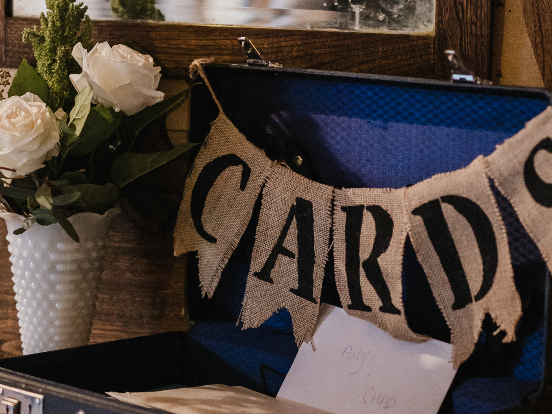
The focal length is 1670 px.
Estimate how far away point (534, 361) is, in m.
1.523
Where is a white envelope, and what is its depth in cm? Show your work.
Location: (370, 375)
Opposite edges: (295, 359), (448, 390)
Size in the image = √((448 - 295)² + (390 - 359)²) = 156 px
True size ≈ 14.8 cm
Distance = focal length · true size / size in the image = 1670 · 14.8 / 156 = 158.4 cm
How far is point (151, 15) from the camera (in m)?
1.773
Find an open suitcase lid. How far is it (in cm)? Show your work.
Location: (376, 158)
Opposite edges: (238, 65), (539, 388)
Size in the image = √((539 - 238)² + (388 - 65)²) = 442 px
True size ≈ 42.6 cm
Distance = focal length · true size / size in the image = 1670 · 42.6 / 442 = 161.0 cm
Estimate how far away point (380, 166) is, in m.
1.614
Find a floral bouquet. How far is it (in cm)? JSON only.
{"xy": [44, 154], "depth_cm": 160.1}
